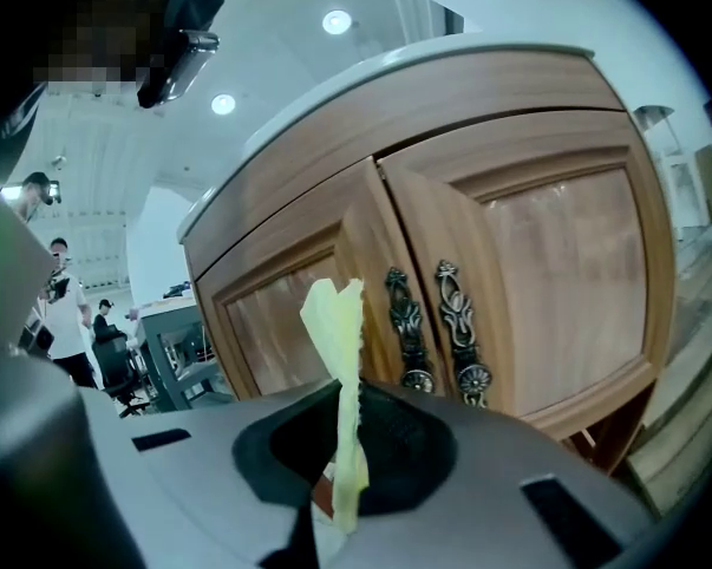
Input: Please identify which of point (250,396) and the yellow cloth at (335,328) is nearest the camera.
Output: the yellow cloth at (335,328)
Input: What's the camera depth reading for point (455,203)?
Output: 95 mm
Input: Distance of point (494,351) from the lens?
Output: 96 mm
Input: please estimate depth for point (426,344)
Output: 108 mm
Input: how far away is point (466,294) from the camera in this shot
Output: 99 mm
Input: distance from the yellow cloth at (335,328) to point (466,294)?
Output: 81 mm
